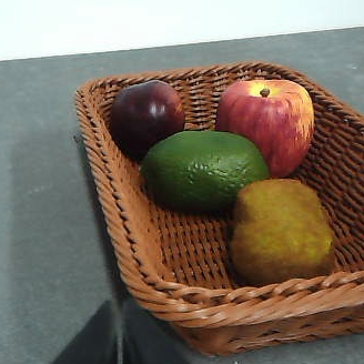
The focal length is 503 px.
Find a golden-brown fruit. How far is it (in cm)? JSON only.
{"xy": [281, 232], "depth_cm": 25.9}
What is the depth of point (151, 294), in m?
0.21
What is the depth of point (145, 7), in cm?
69.2
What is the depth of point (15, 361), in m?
0.26
